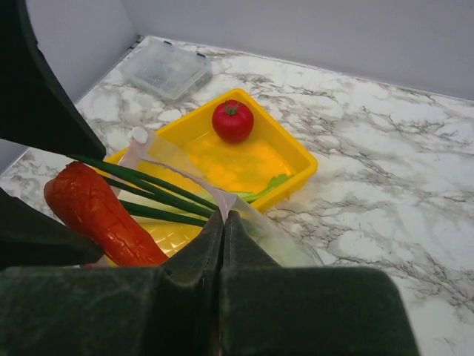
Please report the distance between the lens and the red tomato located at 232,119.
53.4 centimetres
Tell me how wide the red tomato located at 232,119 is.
7.7 centimetres
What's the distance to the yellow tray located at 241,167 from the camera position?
55.2 centimetres
